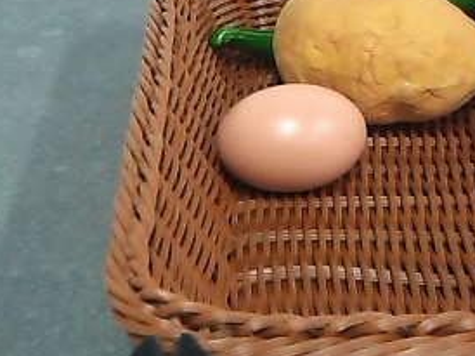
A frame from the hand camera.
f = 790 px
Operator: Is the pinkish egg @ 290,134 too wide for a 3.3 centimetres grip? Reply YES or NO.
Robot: YES
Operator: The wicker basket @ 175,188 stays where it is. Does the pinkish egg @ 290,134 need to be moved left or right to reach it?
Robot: left
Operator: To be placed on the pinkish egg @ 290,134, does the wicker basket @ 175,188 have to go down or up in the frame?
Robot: up
